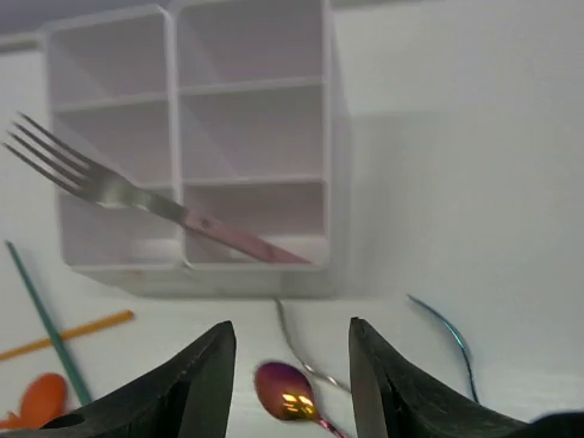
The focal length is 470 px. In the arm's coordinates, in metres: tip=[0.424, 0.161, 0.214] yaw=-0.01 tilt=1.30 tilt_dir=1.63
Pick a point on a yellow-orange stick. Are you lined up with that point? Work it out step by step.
Yellow-orange stick: at (121, 317)
Going straight down, the gripper lands at: (370, 406)
Error right in the picture ≈ -0.192 m
Error up in the picture ≈ 0.076 m
Picture right, in the arm's axes = (cos(yaw), sin(yaw)) = (cos(-0.01), sin(-0.01)) = (1.000, -0.010)
Picture up, in the arm's axes = (-sin(yaw), cos(yaw)) = (0.010, 1.000)
Move = error right · picture right + error up · picture up = -0.192 · (1.000, -0.010) + 0.076 · (0.010, 1.000) = (-0.191, 0.078) m
New position = tip + move = (0.424, 0.161) + (-0.191, 0.078) = (0.233, 0.239) m
Length of the move = √((-0.191)² + 0.078²) = 0.206 m
Lined up (within 0.02 m)? 0.206 ≥ 0.02, so no
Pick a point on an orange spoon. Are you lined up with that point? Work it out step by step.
Orange spoon: at (42, 404)
Going straight down, the gripper lands at: (370, 406)
Error right in the picture ≈ -0.252 m
Error up in the picture ≈ 0.011 m
Picture right, in the arm's axes = (cos(yaw), sin(yaw)) = (cos(-0.01), sin(-0.01)) = (1.000, -0.010)
Picture up, in the arm's axes = (-sin(yaw), cos(yaw)) = (0.010, 1.000)
Move = error right · picture right + error up · picture up = -0.252 · (1.000, -0.010) + 0.011 · (0.010, 1.000) = (-0.252, 0.014) m
New position = tip + move = (0.424, 0.161) + (-0.252, 0.014) = (0.172, 0.175) m
Length of the move = √((-0.252)² + 0.014²) = 0.252 m
Lined up (within 0.02 m)? 0.252 ≥ 0.02, so no
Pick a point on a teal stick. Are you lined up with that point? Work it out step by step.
Teal stick: at (71, 370)
Going straight down, the gripper lands at: (370, 406)
Error right in the picture ≈ -0.229 m
Error up in the picture ≈ 0.036 m
Picture right, in the arm's axes = (cos(yaw), sin(yaw)) = (cos(-0.01), sin(-0.01)) = (1.000, -0.010)
Picture up, in the arm's axes = (-sin(yaw), cos(yaw)) = (0.010, 1.000)
Move = error right · picture right + error up · picture up = -0.229 · (1.000, -0.010) + 0.036 · (0.010, 1.000) = (-0.229, 0.038) m
New position = tip + move = (0.424, 0.161) + (-0.229, 0.038) = (0.195, 0.199) m
Length of the move = √((-0.229)² + 0.038²) = 0.232 m
Lined up (within 0.02 m)? 0.232 ≥ 0.02, so no
